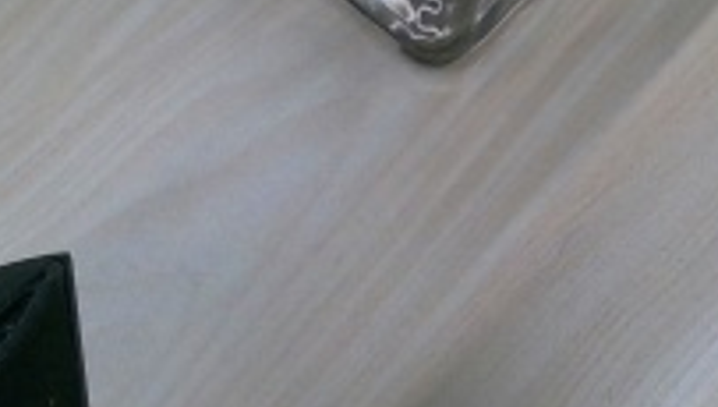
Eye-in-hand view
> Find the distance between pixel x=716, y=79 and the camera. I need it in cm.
18.6 centimeters
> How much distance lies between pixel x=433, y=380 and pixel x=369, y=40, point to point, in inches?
3.3 inches
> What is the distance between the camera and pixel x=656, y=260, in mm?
172 millimeters
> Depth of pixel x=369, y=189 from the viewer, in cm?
17.9 centimeters
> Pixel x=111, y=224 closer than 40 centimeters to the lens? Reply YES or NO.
YES
